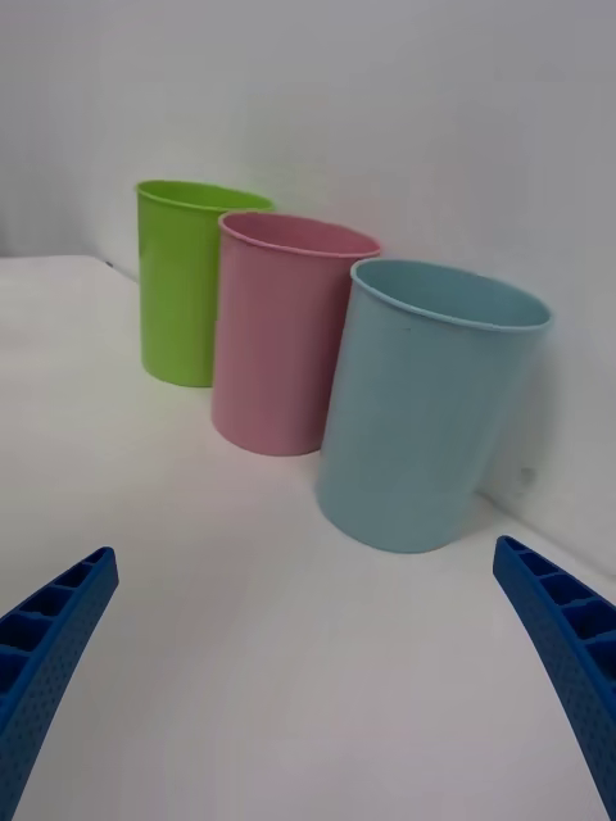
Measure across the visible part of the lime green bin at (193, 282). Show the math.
True size ≈ 26.2 cm
Edges: (192, 386), (206, 183)
Size in pixels = √((206 − 192)² + (386 − 183)²) = 203 px
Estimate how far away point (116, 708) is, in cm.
30.2
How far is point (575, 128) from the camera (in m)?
0.394
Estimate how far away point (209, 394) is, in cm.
64.1
